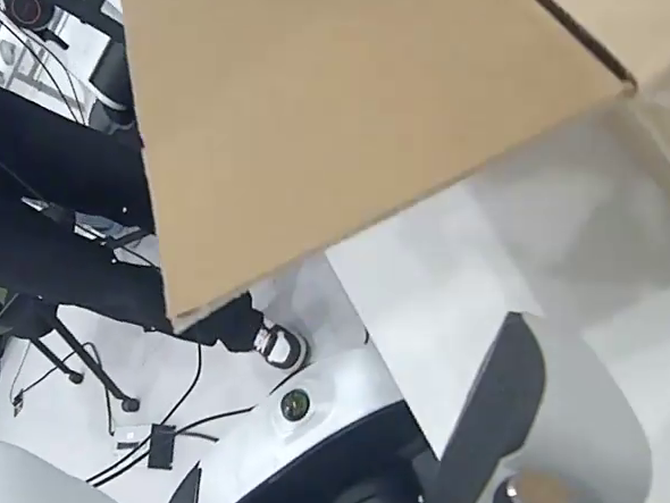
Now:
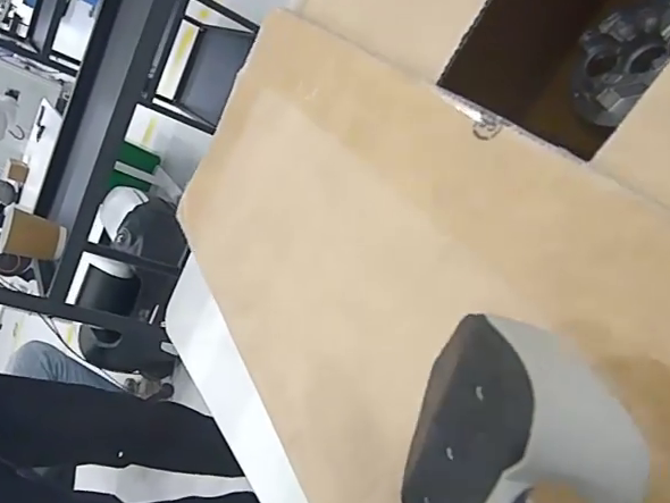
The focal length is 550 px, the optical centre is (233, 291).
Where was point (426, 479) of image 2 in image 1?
on the gripper
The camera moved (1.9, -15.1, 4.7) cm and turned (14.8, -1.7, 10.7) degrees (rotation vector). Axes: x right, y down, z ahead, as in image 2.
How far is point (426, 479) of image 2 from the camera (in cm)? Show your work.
In image 1: it moves with the camera, so can't triangulate
Depth by eye ≈ 9.4 cm
